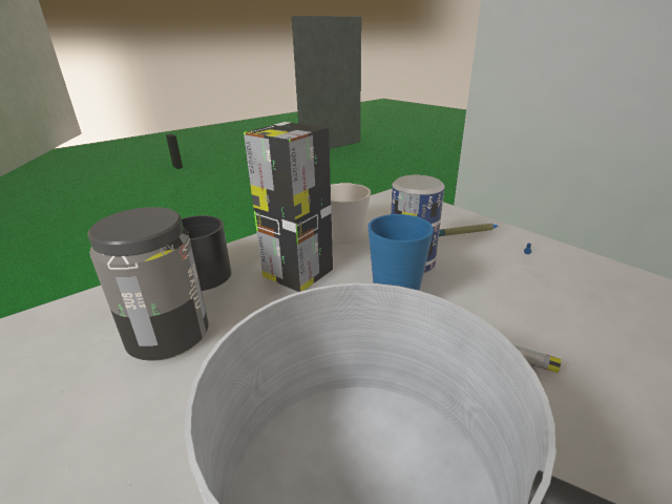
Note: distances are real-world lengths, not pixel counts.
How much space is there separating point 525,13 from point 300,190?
644 millimetres

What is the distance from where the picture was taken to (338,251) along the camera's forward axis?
23.72 inches

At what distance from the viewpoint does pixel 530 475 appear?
21.4cm

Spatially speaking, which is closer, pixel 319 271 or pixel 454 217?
pixel 319 271

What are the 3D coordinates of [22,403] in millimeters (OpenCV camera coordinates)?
(-288, 139, 362)

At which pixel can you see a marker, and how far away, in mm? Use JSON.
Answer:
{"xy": [466, 229], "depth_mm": 640}

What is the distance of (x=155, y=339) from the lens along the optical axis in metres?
0.387

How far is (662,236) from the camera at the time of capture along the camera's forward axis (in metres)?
0.707

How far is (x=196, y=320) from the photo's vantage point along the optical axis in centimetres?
41.3

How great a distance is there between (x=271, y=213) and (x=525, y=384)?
33.3 cm

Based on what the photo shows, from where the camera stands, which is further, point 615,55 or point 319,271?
point 615,55

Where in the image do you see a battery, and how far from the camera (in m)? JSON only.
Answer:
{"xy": [541, 359], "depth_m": 0.380}

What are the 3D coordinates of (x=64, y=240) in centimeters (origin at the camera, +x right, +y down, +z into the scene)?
(-143.3, -5.8, 208.5)

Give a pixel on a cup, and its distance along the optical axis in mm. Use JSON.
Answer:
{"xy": [349, 212], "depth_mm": 588}

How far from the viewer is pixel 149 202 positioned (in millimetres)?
2553

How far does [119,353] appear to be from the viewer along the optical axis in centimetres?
41.8

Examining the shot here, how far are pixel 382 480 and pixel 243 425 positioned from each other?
11.1 cm

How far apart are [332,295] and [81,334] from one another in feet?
1.042

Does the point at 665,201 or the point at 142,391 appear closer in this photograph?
the point at 142,391

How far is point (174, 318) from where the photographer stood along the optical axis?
38.7cm
